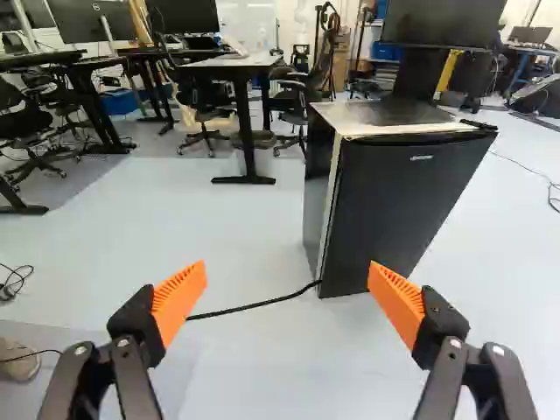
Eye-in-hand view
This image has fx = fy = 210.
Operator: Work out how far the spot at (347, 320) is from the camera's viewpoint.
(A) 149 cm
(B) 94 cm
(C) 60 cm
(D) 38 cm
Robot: B
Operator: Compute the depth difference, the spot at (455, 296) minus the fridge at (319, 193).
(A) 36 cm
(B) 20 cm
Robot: B
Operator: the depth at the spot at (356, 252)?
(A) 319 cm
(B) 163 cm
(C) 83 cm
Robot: C
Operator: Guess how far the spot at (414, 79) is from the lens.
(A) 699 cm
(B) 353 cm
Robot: B
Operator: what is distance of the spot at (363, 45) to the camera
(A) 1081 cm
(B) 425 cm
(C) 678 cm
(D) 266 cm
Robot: B
